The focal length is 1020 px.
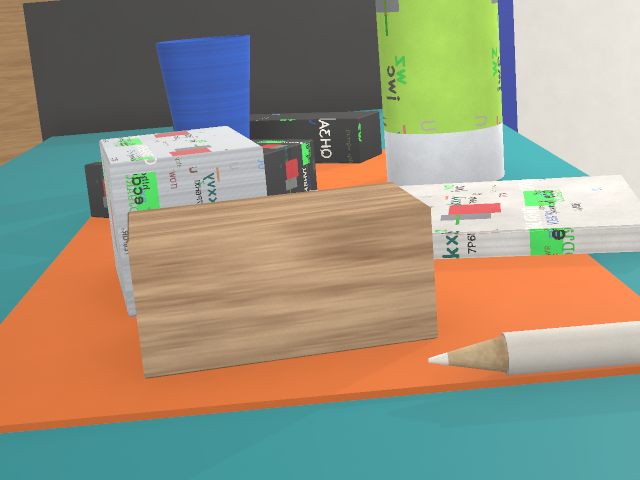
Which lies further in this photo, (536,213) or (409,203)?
(536,213)

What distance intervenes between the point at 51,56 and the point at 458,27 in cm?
70.2

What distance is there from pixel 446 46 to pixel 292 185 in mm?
146

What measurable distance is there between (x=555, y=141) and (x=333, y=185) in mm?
2817

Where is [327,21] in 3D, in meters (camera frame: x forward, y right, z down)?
(1.254, 0.009, -0.269)

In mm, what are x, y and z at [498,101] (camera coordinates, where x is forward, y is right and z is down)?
(738, 129, -100)

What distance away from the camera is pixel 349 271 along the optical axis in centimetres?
40.8

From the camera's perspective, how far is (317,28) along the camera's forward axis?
1.256 meters

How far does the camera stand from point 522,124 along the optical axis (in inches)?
140.19

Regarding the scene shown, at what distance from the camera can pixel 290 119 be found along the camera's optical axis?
2.920ft

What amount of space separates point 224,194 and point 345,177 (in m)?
0.331

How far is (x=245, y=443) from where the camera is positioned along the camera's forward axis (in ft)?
1.128

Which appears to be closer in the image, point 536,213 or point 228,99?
point 536,213

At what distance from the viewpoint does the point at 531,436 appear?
0.331m

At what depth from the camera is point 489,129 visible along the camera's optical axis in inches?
28.79

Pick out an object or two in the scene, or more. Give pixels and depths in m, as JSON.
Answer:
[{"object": "cup", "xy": [207, 82], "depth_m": 0.829}]

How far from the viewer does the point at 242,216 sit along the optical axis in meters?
0.418
